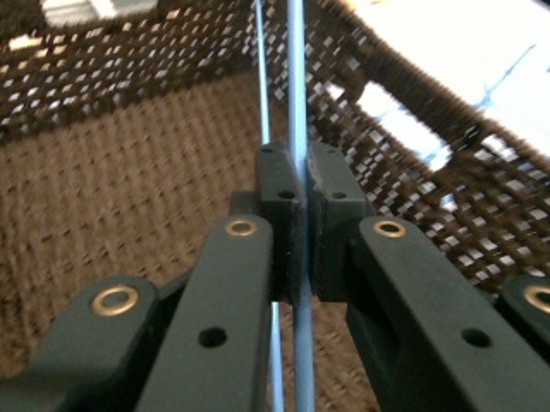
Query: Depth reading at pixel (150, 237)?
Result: 0.245 metres
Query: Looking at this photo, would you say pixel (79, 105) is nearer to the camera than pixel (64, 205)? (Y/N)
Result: N
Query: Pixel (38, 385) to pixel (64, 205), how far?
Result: 0.229 metres
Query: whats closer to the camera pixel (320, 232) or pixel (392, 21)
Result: Pixel (320, 232)
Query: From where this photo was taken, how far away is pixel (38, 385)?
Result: 0.046 metres
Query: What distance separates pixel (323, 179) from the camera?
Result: 0.095 metres
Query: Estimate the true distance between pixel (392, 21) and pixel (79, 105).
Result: 0.402 metres
